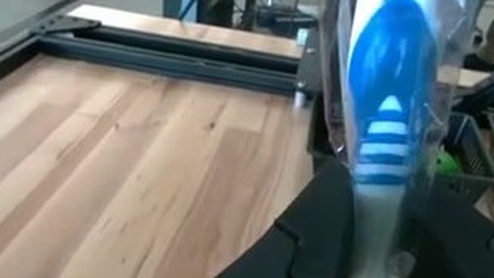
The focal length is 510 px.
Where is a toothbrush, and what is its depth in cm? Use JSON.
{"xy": [391, 39], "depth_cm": 8.1}
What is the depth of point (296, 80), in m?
0.58
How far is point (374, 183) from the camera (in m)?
0.09
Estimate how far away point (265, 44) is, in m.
0.69
